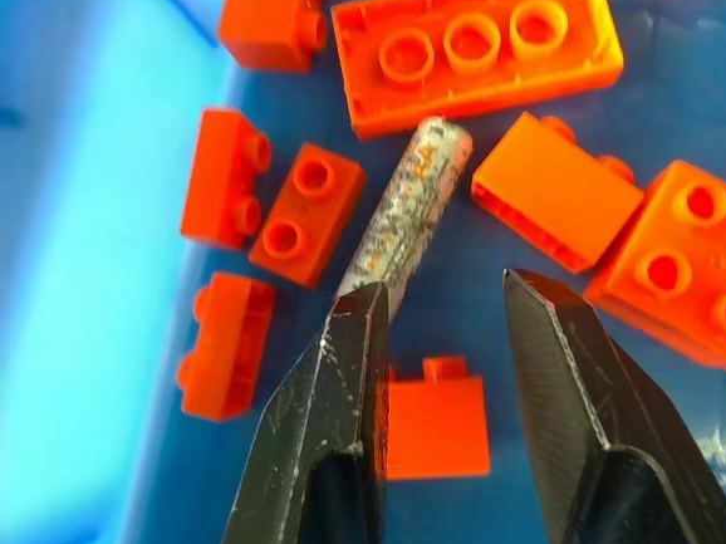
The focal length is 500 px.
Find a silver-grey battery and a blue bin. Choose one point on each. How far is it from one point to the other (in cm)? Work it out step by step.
Silver-grey battery: pixel (403, 224), depth ~ 10.8 cm
Blue bin: pixel (116, 479), depth ~ 10.4 cm
Gap across the image ~ 8.2 cm
Depth gap = 10.8 - 10.4 = 0.4 cm
Total distance = sqrt(gap across the image**2 + depth gap**2) = sqrt(8.2**2 + 0.4**2) = 8.2 cm
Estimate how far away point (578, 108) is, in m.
0.116
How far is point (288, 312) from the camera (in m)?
0.117
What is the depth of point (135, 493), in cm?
10.8
